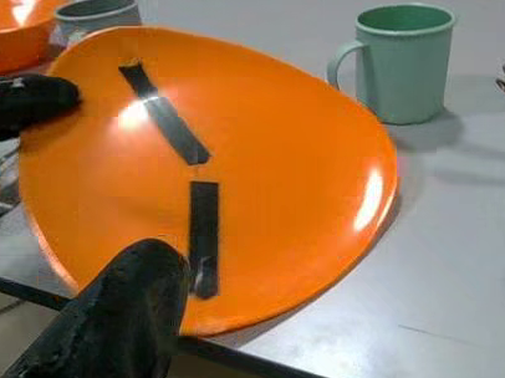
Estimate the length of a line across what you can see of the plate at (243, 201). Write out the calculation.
Real size ≈ 20.6 cm
Endpoints: (47, 124), (366, 250)
Size in pixels = sqrt((366 - 47)^2 + (250 - 124)^2) = 343 px
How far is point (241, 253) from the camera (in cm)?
29.7
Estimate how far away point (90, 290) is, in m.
0.074
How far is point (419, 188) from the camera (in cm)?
34.8
